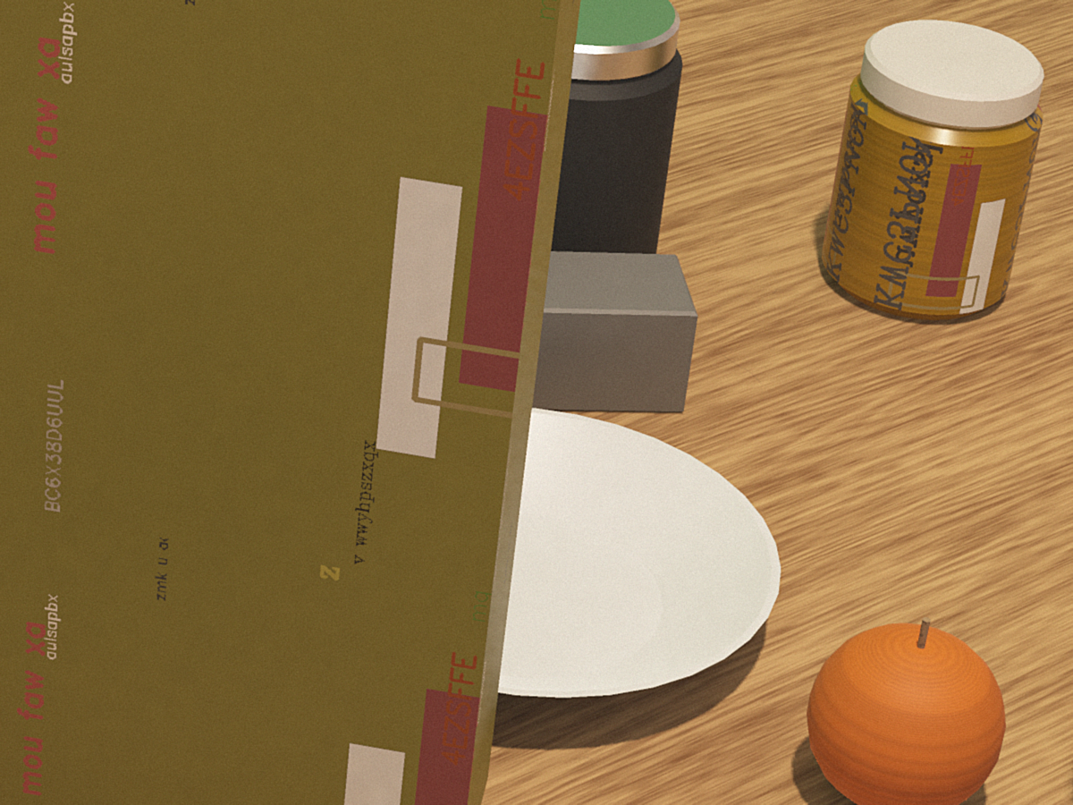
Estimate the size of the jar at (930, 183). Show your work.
Actual size ≈ 11.9 cm
Opposite edges: (904, 316), (962, 24)
Size in pixels = √((962 − 904)² + (316 − 24)²) = 298 px
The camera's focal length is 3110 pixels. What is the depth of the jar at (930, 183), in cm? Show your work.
Distance = focal length × actual size / size in pixels = 3110 × 11.9 / 298 = 124.2 cm
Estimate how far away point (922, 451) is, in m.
1.159
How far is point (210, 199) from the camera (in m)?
0.809
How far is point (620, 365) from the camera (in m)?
1.148
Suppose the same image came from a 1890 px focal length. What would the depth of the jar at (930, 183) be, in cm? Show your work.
Distance = focal length × actual size / size in pixels = 1890 × 11.9 / 298 = 75.5 cm
